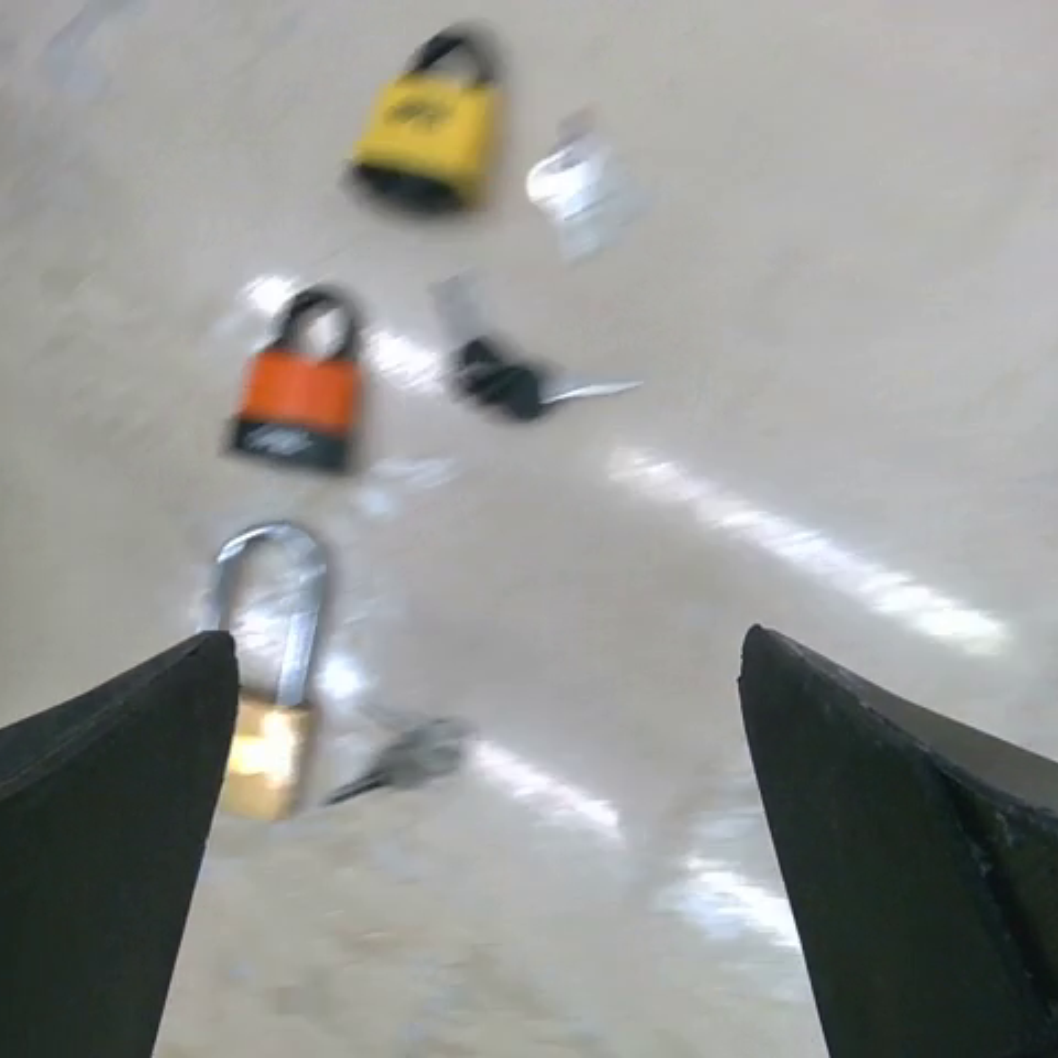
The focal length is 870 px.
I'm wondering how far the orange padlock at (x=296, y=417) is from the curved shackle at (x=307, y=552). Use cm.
5.6 cm
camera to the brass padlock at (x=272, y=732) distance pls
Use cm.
34.6 cm
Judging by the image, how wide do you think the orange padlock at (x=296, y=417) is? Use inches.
1.7 in
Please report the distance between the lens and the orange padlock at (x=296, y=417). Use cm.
32.6 cm
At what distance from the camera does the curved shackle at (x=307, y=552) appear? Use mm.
350 mm
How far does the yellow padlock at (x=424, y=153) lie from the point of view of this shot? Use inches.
12.2 in
